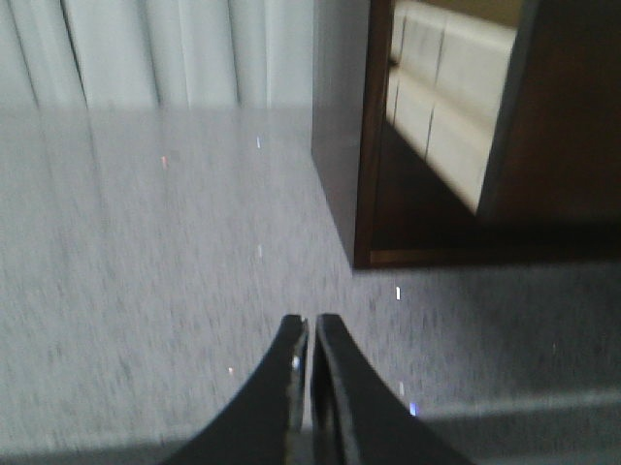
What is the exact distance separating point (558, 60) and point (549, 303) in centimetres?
20.0

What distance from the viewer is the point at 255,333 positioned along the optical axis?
26.5 centimetres

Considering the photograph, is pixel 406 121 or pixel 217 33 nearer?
pixel 406 121

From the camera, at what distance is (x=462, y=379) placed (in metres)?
0.233

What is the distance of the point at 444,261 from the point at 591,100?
0.620ft

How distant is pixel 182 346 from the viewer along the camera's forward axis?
256 mm

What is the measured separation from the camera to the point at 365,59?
25.5cm

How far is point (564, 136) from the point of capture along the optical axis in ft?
0.489

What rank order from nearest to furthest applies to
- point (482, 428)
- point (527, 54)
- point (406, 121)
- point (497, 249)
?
point (527, 54), point (482, 428), point (406, 121), point (497, 249)

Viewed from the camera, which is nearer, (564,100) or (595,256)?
(564,100)

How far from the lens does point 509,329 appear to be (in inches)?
10.60

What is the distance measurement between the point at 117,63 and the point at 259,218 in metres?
0.392

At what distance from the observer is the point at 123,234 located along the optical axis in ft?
1.197

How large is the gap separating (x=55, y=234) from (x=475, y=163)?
31.8 cm

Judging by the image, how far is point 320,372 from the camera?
0.093 metres

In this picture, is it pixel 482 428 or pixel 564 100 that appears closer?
pixel 564 100

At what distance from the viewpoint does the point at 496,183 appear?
15.8 cm

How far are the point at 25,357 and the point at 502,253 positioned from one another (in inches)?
11.39

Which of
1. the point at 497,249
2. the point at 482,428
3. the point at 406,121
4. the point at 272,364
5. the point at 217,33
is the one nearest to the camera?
the point at 272,364

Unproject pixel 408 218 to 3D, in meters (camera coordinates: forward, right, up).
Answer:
(0.299, 0.061, -0.003)

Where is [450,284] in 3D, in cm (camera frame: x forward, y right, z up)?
(30.9, 9.0, -4.6)

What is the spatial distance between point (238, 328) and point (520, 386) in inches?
5.78

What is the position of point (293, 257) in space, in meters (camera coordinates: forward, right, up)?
(0.331, -0.012, -0.031)
